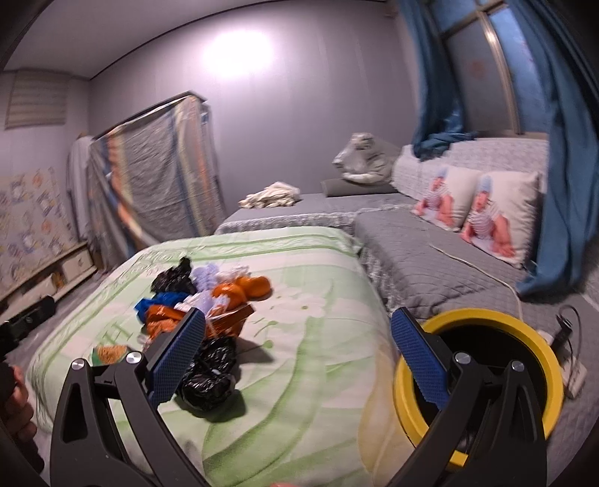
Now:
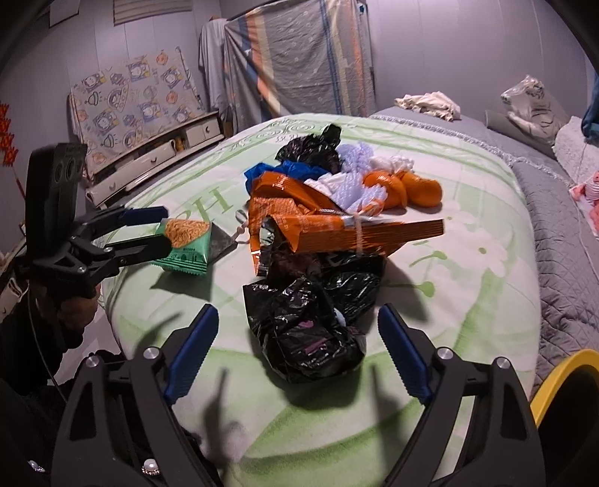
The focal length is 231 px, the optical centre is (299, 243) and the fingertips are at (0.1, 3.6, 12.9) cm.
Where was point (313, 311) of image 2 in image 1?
[199, 369]
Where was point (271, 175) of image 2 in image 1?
[154, 307]
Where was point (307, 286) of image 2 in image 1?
[193, 360]
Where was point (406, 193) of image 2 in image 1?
[244, 292]
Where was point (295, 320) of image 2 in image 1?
[191, 374]
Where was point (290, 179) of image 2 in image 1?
[166, 307]
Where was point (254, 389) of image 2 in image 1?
[190, 424]
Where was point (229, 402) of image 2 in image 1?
[179, 434]
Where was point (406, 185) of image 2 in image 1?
[242, 287]
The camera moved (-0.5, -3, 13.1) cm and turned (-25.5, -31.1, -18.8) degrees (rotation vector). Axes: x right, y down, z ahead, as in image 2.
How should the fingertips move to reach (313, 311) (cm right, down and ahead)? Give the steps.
Same point in image 1: (199, 369)
Lens distortion: too large to triangulate
Depth by eye: about 12.3 cm
Right of the camera = (x - centre x) * depth / focal length = (313 - 299) * 12.3 / 231 = 0.7 cm
Down from the camera = (y - centre y) * depth / focal length = (311 - 243) * 12.3 / 231 = 3.6 cm
Offset = (right, down, depth) - fingertips = (0.7, 3.6, 12.3) - (0.1, 3.6, 12.9) = (0.6, 0.0, -0.6) cm
Would closing now pinch that exact spot? yes
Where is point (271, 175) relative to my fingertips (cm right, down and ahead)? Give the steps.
Same point in image 1: (154, 307)
Lens distortion: too large to triangulate
Depth by eye: about 18.2 cm
Right of the camera: about -2.3 cm
Down from the camera: about -5.6 cm
Offset = (right, down, depth) - fingertips = (-2.3, -5.6, 18.2) - (0.1, 3.6, 12.9) = (-2.4, -9.2, 5.3) cm
Would closing now pinch that exact spot? no
